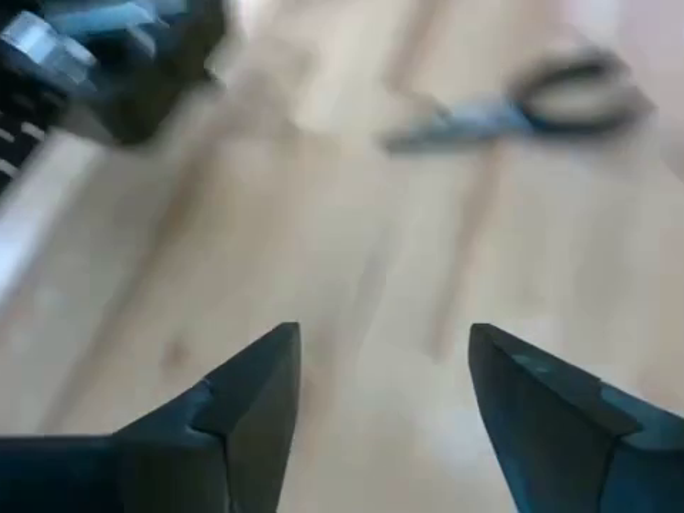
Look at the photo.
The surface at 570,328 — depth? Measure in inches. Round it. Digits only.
9
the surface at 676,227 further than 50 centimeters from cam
No.
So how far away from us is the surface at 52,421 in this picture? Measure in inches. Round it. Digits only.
9
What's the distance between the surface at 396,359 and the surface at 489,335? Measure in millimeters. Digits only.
131
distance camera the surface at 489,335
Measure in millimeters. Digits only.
98
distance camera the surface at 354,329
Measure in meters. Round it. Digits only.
0.23
